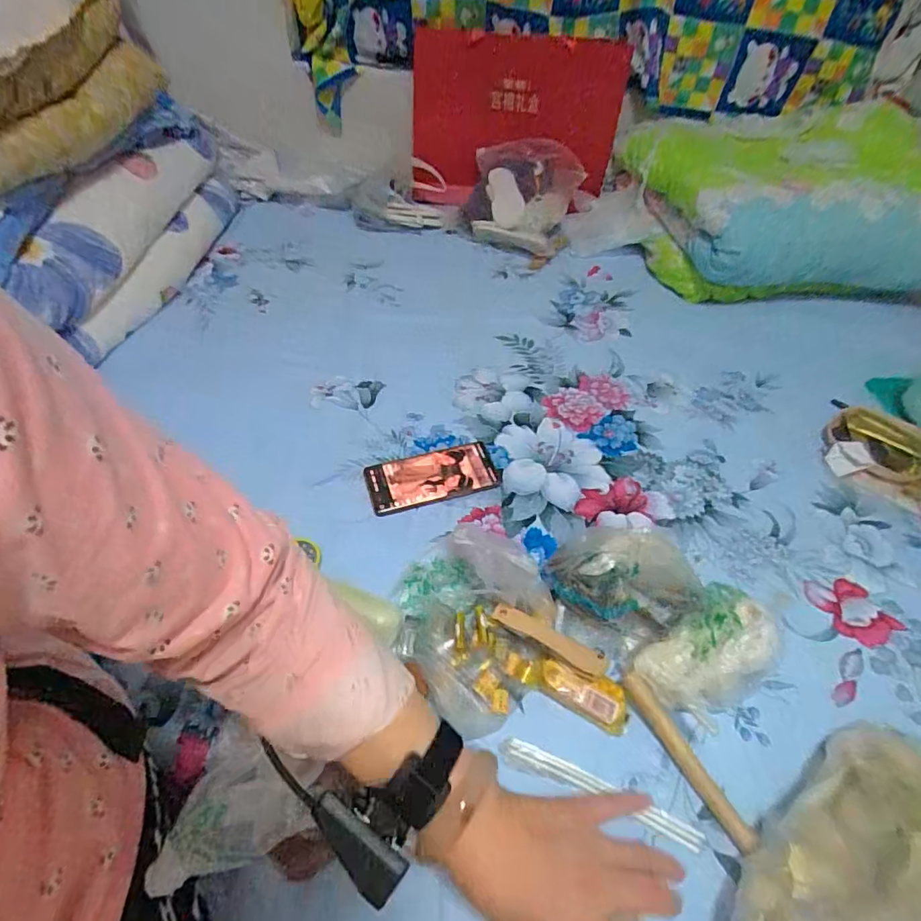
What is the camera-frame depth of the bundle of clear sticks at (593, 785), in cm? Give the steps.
Edge pixels: (500, 745), (706, 842)
True size across the view ≈ 19.6 cm
Size in the image = sqrt((706 - 500)^2 + (842 - 745)^2) = 228 px
Focal length ≈ 510 px
Distance = focal length * true size / size in the image = 510 * 19.6 / 228 = 43.8 cm
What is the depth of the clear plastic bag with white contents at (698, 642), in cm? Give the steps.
Edge pixels: (661, 702), (762, 605)
True size across the view ≈ 13.6 cm
Size in the image = sqrt((762 - 661)^2 + (702 - 605)^2) = 140 px
Distance = focal length * true size / size in the image = 510 * 13.6 / 140 = 49.5 cm
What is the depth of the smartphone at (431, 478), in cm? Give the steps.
Edge pixels: (367, 492), (491, 460)
True size across the view ≈ 16.5 cm
Size in the image = sqrt((491 - 367)^2 + (492 - 460)^2) = 128 px
Distance = focal length * true size / size in the image = 510 * 16.5 / 128 = 65.7 cm
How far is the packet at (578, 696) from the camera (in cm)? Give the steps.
Edge pixels: (539, 664), (628, 718)
True size across the view ≈ 9.7 cm
Size in the image = sqrt((628 - 539)^2 + (718 - 664)^2) = 104 px
Distance = focal length * true size / size in the image = 510 * 9.7 / 104 = 47.6 cm
